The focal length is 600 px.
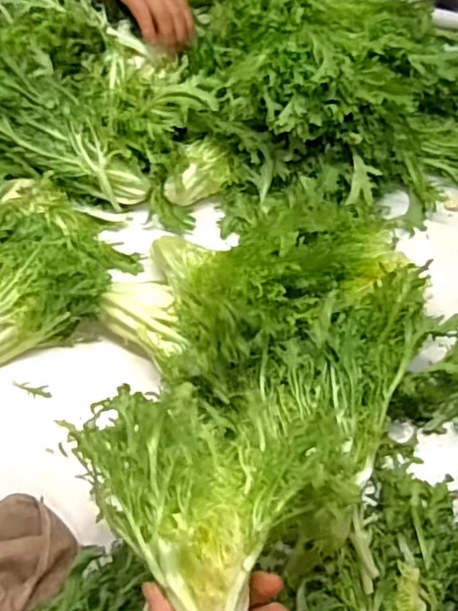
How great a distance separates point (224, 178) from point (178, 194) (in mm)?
63

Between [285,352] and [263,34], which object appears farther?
[263,34]

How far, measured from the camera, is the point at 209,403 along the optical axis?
2.058ft

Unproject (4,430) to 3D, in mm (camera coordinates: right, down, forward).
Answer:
(-230, 133, 675)

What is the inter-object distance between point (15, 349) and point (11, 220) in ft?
0.467

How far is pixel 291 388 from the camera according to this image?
0.598 metres

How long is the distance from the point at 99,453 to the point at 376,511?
279mm

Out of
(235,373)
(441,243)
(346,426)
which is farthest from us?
(441,243)

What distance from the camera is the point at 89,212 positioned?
2.667 feet

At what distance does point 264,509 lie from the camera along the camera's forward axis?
0.417 m

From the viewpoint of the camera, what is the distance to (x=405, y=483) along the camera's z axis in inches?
22.70

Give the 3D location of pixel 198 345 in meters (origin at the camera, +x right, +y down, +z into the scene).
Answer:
(-0.026, 0.040, 0.591)

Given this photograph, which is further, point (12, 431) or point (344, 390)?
point (12, 431)

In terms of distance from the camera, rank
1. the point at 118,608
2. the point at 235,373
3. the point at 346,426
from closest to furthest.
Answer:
1. the point at 118,608
2. the point at 346,426
3. the point at 235,373

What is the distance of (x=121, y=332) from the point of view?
690 mm

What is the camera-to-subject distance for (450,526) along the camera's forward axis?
1.825 ft

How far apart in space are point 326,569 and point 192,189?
0.482 m

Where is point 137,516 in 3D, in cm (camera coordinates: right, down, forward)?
(-5.9, 14.4, 41.9)

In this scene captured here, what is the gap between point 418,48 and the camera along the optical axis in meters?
0.795

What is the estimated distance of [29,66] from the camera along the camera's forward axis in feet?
2.598

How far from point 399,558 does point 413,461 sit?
0.107 meters

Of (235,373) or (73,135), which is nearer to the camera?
(235,373)

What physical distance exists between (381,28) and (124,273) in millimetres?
464
